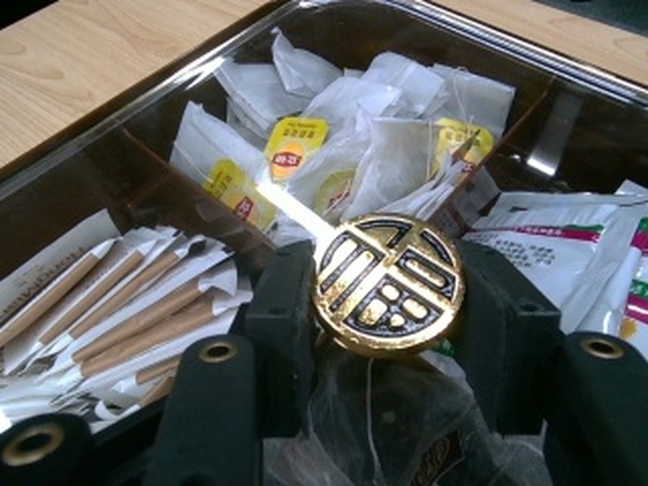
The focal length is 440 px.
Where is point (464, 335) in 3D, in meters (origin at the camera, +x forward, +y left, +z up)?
(0.087, -0.028, -0.018)

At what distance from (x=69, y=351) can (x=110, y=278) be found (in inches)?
1.13

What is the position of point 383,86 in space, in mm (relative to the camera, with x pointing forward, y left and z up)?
(179, -25, 64)

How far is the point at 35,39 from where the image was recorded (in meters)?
0.322

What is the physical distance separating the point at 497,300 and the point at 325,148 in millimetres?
99

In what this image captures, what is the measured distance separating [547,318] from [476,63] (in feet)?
0.501

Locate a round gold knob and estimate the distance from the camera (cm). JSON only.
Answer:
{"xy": [387, 276], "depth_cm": 8.8}

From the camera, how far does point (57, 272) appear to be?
162 millimetres

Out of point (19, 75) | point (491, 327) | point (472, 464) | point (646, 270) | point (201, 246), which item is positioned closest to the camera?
point (491, 327)

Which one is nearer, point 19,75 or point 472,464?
point 472,464

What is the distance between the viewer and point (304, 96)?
198mm

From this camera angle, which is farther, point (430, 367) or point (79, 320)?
point (79, 320)

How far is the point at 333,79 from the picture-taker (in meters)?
0.211

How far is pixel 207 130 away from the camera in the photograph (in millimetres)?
180

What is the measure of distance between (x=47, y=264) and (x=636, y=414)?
0.174 meters

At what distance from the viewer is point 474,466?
10.1 cm

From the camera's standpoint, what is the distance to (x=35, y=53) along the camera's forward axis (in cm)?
31.1

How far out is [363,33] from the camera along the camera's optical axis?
212 millimetres
